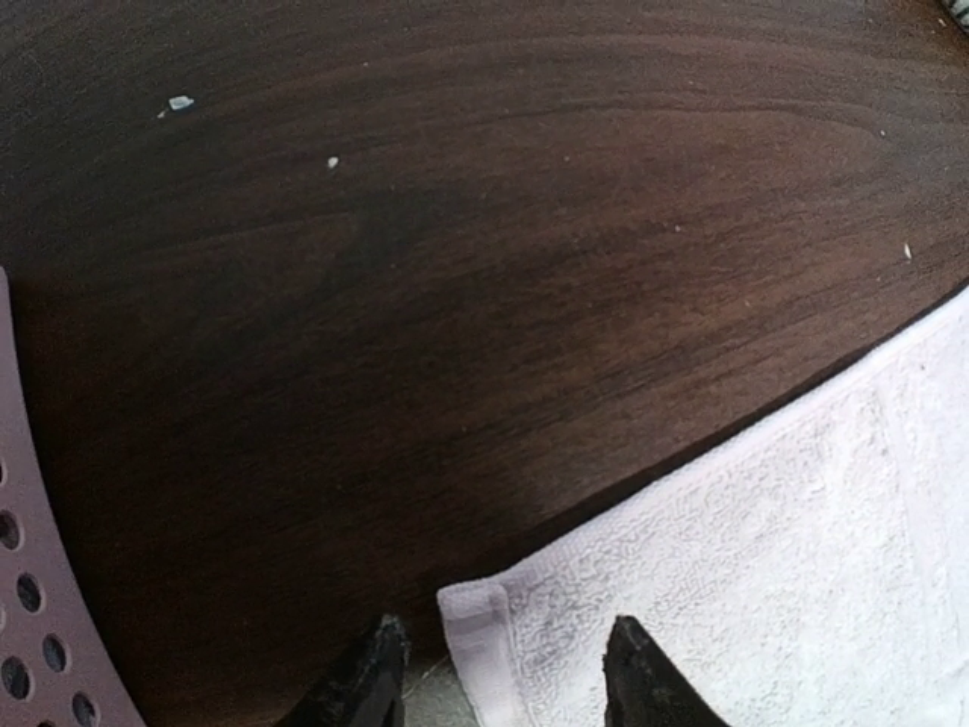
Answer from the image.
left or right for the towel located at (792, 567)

The side of the gripper that the towel located at (792, 567) is on is the right.

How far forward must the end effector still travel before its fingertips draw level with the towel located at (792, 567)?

In the gripper's forward direction, the gap from the tips to the towel located at (792, 567) measures 1.1 inches.

